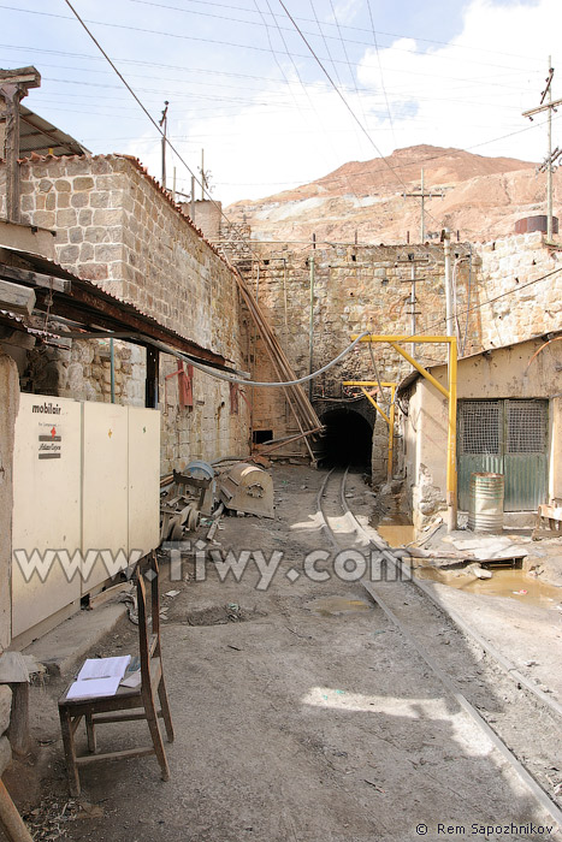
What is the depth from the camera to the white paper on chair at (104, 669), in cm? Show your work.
Edges: (78, 672), (128, 667)
Physical size across the line of sight ≈ 29.3 cm
Size in pixels = sqrt((128 - 78)^2 + (672 - 667)^2) = 50 px
Focal length ≈ 540 px
Depth = focal length * physical size / size in pixels = 540 * 29.3 / 50 = 316.4 cm
